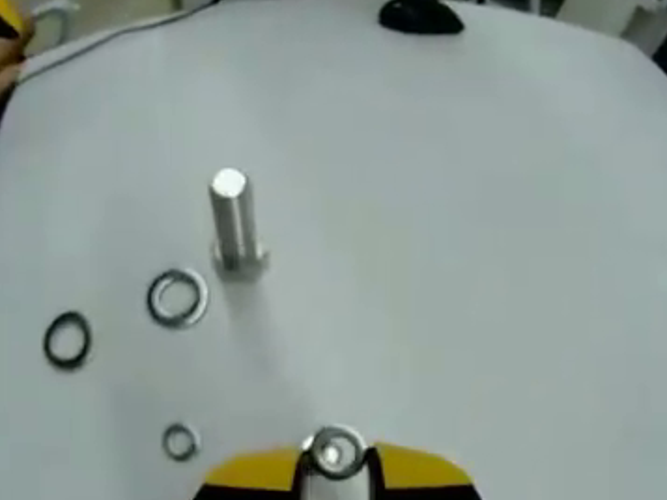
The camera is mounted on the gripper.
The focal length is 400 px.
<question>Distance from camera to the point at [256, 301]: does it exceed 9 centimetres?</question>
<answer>Yes.</answer>
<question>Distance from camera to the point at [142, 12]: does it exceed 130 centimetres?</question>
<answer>Yes.</answer>
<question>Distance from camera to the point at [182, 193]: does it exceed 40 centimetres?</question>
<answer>No.</answer>
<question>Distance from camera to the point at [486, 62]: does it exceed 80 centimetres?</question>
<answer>No.</answer>
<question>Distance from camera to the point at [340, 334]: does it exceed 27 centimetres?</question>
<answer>No.</answer>
